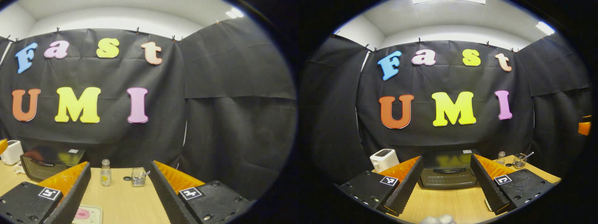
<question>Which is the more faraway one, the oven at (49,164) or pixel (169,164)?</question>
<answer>pixel (169,164)</answer>
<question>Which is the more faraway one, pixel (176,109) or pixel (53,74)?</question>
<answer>pixel (176,109)</answer>
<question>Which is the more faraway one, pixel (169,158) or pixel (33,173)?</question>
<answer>pixel (169,158)</answer>
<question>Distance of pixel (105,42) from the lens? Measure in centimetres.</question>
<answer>89.3 centimetres</answer>
